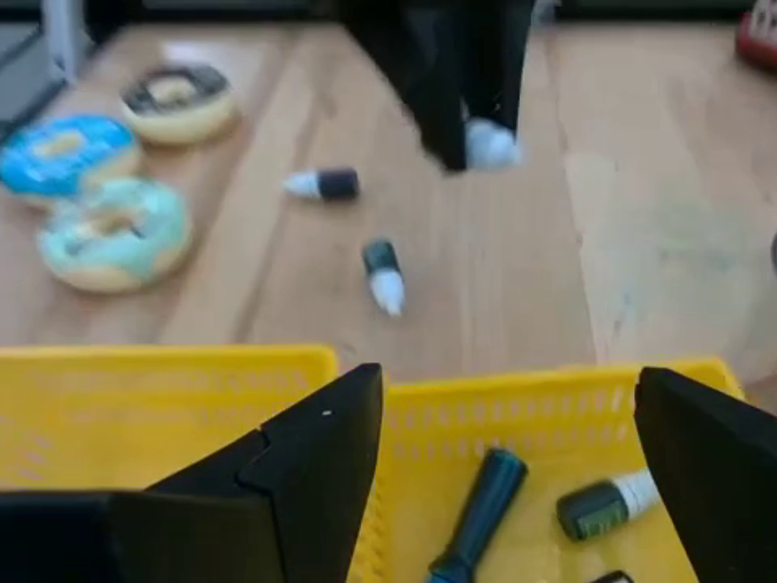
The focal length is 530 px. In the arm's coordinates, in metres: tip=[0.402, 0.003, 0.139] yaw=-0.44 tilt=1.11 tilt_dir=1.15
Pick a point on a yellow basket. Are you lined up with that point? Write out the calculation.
Yellow basket: pixel (62, 418)
Going straight down, the gripper lands at: (493, 573)
Gap right in the picture ≈ -0.193 m
Gap up in the picture ≈ 0.058 m
Picture right, in the arm's axes = (cos(yaw), sin(yaw)) = (cos(-0.44), sin(-0.44)) = (0.905, -0.426)
Picture up, in the arm's axes = (-sin(yaw), cos(yaw)) = (0.426, 0.905)
Move = gap right × picture right + gap up × picture up = -0.193 × (0.905, -0.426) + 0.058 × (0.426, 0.905) = (-0.150, 0.135) m
New position = tip + move = (0.402, 0.003) + (-0.150, 0.135) = (0.252, 0.138) m
Length of the move = √((-0.150)² + 0.135²) = 0.202 m
Lined up (within 0.02 m)? 0.202 ≥ 0.02, so no
